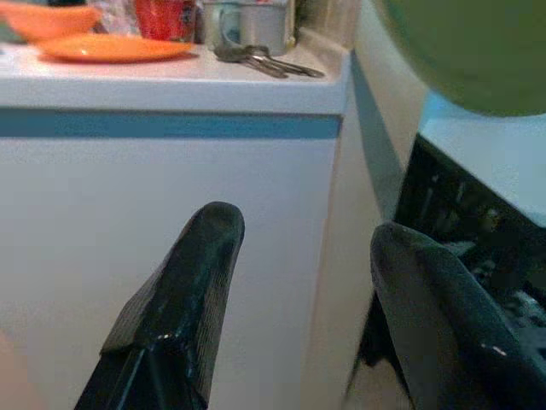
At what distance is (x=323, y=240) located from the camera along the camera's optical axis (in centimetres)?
51.0

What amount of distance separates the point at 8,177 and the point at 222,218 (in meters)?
0.465

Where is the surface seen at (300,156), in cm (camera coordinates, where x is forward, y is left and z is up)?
(44.0, -3.2, 6.2)

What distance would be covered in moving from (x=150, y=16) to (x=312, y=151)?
0.448 m

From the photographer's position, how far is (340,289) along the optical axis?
55.8 cm

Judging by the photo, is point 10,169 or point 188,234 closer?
point 188,234

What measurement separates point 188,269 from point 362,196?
42.1cm

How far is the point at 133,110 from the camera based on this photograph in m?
0.393

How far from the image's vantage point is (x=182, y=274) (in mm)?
67

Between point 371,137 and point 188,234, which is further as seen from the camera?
point 371,137

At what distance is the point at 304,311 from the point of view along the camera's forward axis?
1.913 feet

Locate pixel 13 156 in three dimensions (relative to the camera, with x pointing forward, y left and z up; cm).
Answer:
(41.5, 31.6, 6.0)

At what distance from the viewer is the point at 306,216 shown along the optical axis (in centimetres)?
48.8

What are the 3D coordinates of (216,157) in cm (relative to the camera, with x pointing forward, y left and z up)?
(43.4, 7.4, 6.1)

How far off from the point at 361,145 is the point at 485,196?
14.9cm

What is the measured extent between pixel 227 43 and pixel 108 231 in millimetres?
384

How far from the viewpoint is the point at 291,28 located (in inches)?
23.57

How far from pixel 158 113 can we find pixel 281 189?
178 mm

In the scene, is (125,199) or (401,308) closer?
(401,308)

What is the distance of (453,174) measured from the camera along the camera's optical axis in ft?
1.418

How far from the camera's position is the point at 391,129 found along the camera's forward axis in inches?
16.40
